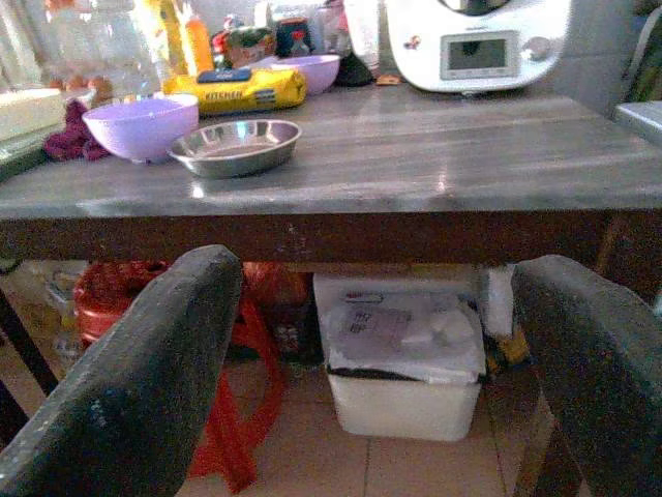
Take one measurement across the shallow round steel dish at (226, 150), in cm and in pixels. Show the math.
Actual size ≈ 13.7 cm
Edges: (172, 158), (296, 140)
Apparent size = sqrt((296 - 172)^2 + (158 - 140)^2) = 125 px
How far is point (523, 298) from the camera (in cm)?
9.7
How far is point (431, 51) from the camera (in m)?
0.698
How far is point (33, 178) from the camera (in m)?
0.541
